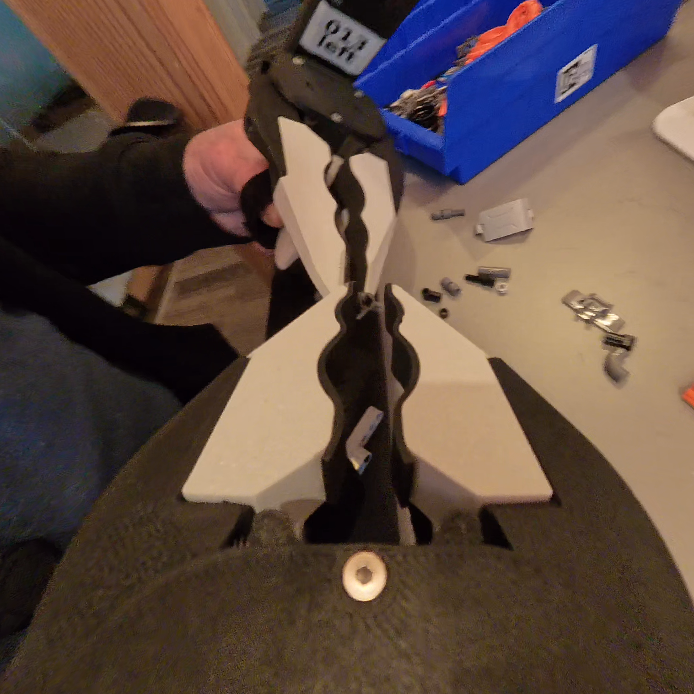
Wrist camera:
Please report the distance between the lens and the small grey cross-shaped connector near (365, 303). Tell me briefly. Answer: Somewhere near 16.0 cm.
What distance separates the grey table near (596, 244) from the camera? Tell me briefly. Answer: Roughly 25.6 cm from the viewpoint.
what is distance of pixel (665, 314) to the camera
Tell me briefly. Answer: Around 21.5 cm.
Determine the distance from the grey table near (596, 244) to the small grey cross-shaped connector near (365, 303). Tell me briefly. Answer: The distance is about 20.7 cm.
What's the camera's distance to pixel (563, 20)? Tell me briefly. Answer: About 25.2 cm from the camera.
Pixel (113, 323) and pixel (234, 263): which of them is farther from the lens? Tell me briefly. Answer: It would be pixel (234, 263).
Estimate the distance that separates pixel (234, 263) and pixel (563, 20). Tell me briefly. Answer: Roughly 197.9 cm.
